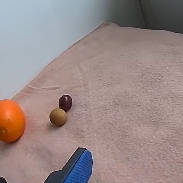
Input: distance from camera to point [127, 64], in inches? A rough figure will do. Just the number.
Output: 13
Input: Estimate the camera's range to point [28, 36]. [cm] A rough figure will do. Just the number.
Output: 39
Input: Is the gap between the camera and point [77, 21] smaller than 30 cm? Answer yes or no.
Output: No
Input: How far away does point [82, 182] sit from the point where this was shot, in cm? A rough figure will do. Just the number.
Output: 10
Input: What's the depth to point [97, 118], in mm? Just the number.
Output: 276
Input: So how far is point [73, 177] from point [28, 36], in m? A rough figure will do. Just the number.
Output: 0.35
